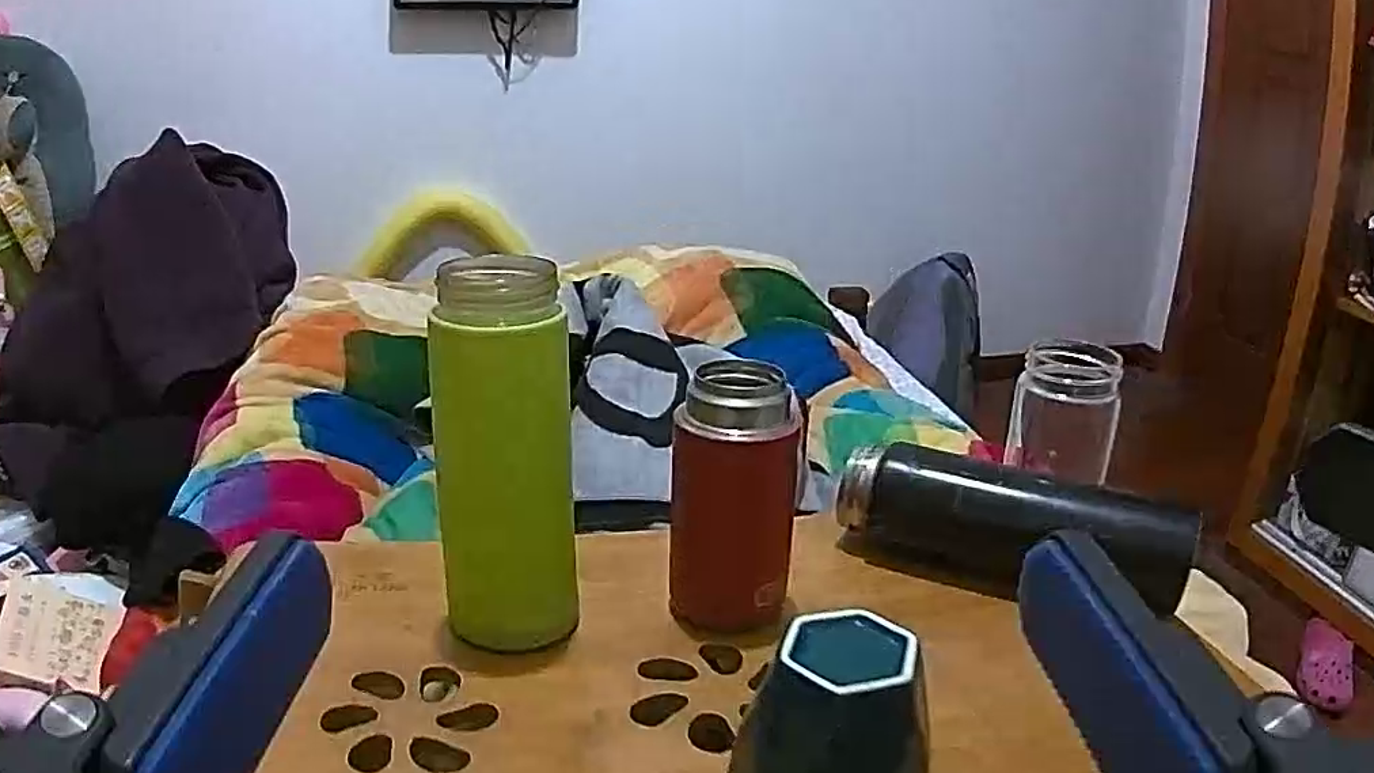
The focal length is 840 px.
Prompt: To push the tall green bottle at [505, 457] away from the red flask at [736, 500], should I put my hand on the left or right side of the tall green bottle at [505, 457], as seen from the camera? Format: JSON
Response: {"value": "right"}

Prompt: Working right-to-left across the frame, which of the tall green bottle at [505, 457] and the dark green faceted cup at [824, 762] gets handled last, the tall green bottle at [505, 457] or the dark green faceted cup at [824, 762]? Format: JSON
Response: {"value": "the tall green bottle"}

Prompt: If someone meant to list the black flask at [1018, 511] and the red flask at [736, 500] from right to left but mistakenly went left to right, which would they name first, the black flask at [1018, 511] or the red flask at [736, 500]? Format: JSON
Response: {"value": "the red flask"}

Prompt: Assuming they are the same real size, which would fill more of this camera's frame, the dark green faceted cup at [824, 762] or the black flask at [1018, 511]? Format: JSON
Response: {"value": "the dark green faceted cup"}

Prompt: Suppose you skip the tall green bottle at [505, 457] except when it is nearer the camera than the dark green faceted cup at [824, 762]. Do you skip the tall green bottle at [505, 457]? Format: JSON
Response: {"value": "yes"}

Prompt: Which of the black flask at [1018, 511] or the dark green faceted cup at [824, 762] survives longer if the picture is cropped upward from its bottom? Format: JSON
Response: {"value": "the black flask"}

